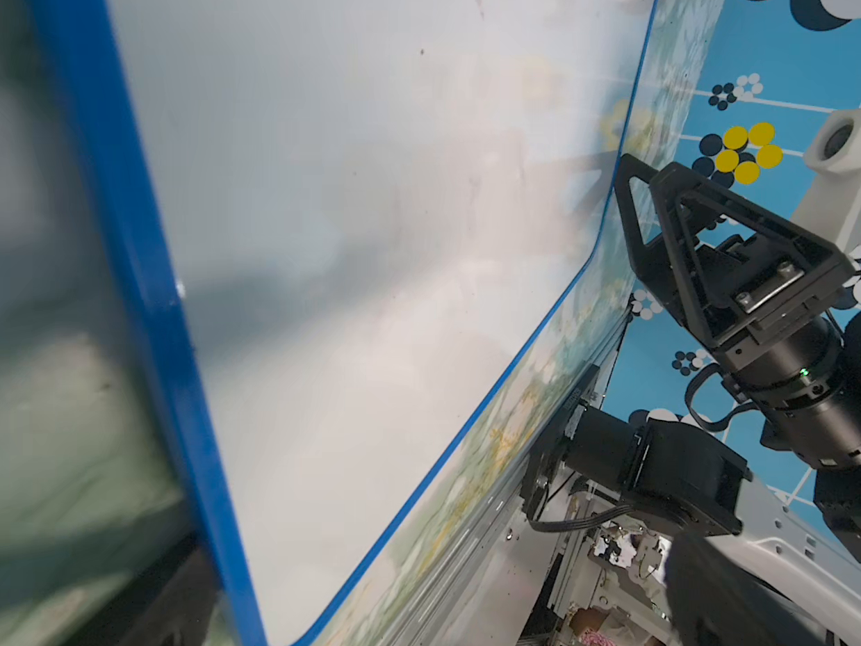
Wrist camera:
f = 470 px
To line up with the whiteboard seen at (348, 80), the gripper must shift left.
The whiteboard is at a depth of 4 inches.
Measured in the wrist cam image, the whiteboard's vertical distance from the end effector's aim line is 3 inches up.
